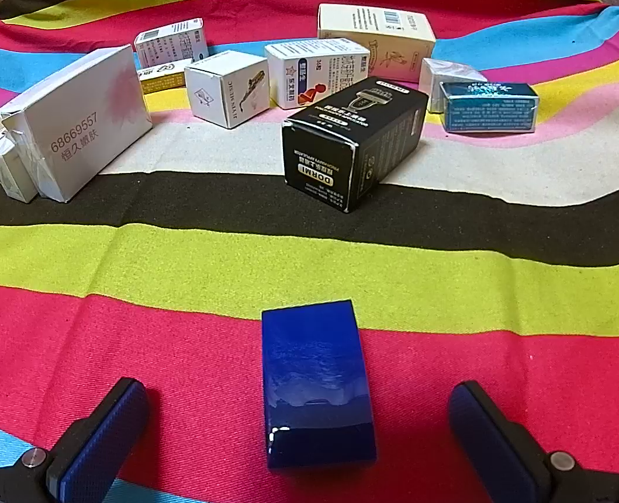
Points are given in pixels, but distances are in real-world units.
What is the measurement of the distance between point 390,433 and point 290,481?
0.035 metres

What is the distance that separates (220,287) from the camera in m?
0.140

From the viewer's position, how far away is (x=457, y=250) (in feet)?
0.510

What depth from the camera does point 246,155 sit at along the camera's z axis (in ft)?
0.661

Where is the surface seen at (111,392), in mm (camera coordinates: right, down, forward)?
(-59, 41, 90)

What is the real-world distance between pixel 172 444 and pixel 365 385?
0.214ft

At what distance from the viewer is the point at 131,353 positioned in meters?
0.119

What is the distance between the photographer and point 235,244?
155 mm

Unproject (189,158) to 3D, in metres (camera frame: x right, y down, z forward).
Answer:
(-0.071, -0.056, 0.201)

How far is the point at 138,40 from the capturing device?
28.5 cm

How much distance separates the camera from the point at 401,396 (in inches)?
4.39

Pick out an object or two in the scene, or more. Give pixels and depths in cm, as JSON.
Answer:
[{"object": "blue box", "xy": [318, 382], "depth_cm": 9.1}, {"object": "striped cloth", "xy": [246, 277], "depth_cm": 14.4}, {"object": "black carton", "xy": [352, 136], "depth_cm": 14.7}]

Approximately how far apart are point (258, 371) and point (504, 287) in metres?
0.110

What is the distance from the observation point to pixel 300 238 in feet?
0.519

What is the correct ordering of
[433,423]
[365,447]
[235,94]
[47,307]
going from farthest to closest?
[235,94] → [47,307] → [433,423] → [365,447]

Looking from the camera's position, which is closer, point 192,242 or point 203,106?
point 192,242

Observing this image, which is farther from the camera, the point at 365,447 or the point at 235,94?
the point at 235,94

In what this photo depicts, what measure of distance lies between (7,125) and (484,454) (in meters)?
0.257
